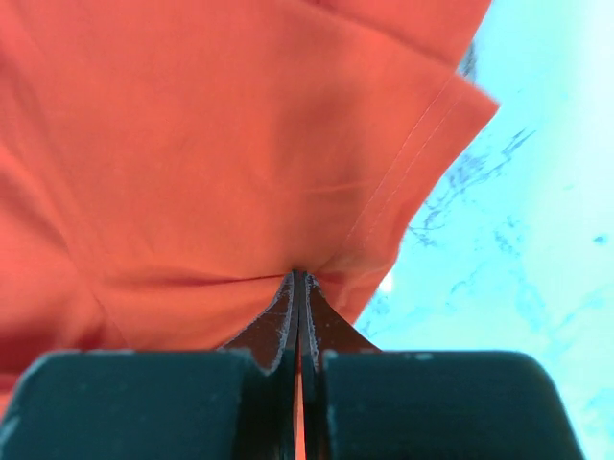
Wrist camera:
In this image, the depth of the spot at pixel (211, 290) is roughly 6.3 inches.
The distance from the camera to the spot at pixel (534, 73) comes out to 5.8 inches.
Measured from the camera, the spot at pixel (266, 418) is 2.1 inches away.
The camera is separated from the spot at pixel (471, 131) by 5.7 inches.
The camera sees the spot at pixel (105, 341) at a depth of 6.6 inches.
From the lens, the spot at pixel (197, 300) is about 6.3 inches away.
